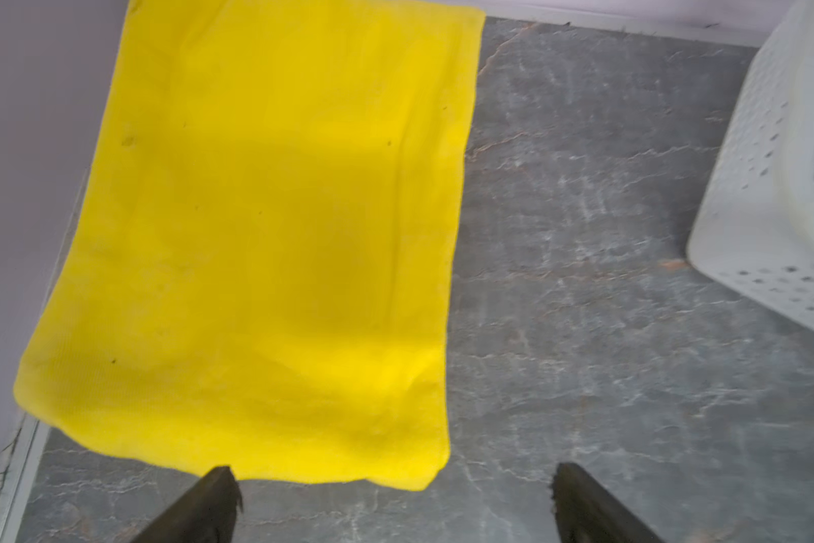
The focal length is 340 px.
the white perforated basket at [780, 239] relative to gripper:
Right: 19.4 cm / up: 3.4 cm / forward: 9.7 cm.
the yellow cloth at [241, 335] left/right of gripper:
Left.
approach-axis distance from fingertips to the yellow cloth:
10.9 cm.
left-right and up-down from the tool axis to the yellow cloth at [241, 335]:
Left: 8.5 cm / down: 2.6 cm.
